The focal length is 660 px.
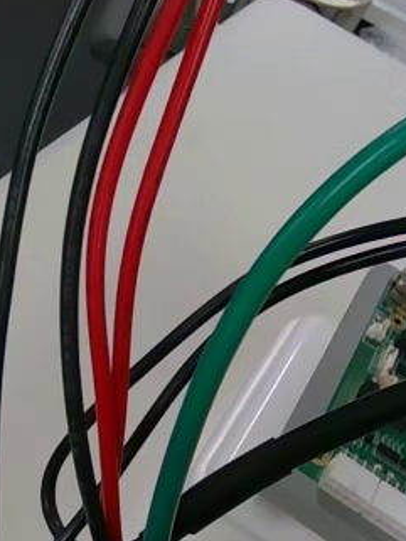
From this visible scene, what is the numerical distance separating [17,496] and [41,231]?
0.212 meters

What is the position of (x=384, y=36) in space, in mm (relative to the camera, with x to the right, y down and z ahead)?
(626, -807, 2485)

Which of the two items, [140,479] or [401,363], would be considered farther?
[140,479]

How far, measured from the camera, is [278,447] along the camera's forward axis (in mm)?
95

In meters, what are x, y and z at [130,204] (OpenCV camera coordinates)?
(-0.060, -0.053, 0.552)

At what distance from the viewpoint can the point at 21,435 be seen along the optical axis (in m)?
0.383

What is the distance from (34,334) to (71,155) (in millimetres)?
199

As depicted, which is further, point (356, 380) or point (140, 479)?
point (140, 479)

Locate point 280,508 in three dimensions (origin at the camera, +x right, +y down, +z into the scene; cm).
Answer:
(3.2, 9.7, 26.4)

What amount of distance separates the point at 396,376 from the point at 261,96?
48.0cm

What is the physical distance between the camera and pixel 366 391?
0.976ft

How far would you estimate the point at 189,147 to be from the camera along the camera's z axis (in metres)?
0.632

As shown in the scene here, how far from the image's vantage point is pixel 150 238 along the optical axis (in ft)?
1.743

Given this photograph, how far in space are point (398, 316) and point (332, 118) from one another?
447mm

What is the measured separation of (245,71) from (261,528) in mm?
580

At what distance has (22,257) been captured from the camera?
47.7cm

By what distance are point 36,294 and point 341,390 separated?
0.800 feet

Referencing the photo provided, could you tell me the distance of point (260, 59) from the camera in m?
0.787

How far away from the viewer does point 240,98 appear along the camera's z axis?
718mm

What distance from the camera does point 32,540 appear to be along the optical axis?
0.348m
